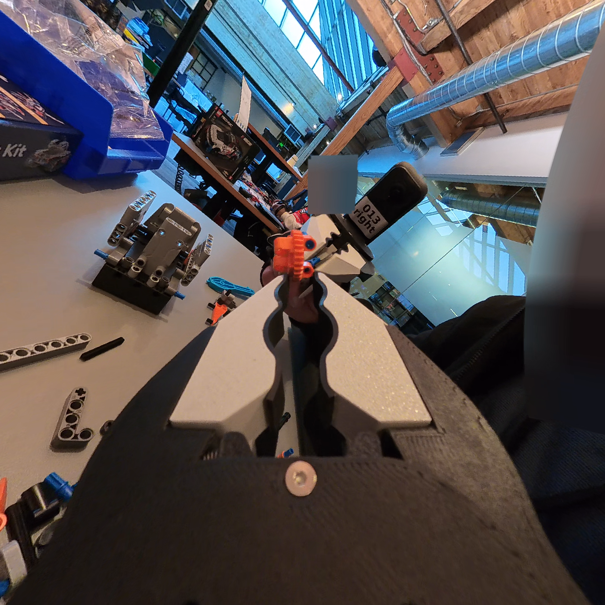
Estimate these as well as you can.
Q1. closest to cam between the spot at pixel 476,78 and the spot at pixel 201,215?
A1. spot at pixel 201,215

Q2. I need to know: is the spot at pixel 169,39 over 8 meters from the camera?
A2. No.

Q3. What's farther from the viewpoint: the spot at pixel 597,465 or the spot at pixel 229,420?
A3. spot at pixel 597,465

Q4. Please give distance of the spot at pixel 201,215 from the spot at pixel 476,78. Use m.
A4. 2.963

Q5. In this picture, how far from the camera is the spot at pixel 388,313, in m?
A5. 4.452

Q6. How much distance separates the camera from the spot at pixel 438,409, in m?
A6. 0.066

